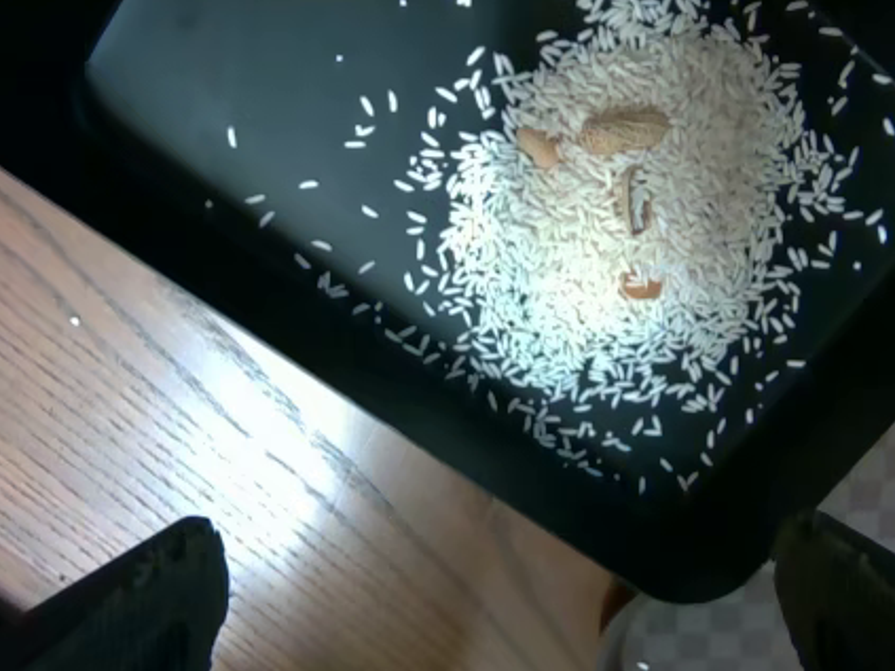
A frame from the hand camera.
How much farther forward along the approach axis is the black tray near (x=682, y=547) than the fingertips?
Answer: About 11.0 cm.
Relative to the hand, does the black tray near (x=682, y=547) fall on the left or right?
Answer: Right.
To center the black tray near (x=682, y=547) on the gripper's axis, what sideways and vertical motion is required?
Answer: Right by 6.6 cm, then down by 11.0 cm.
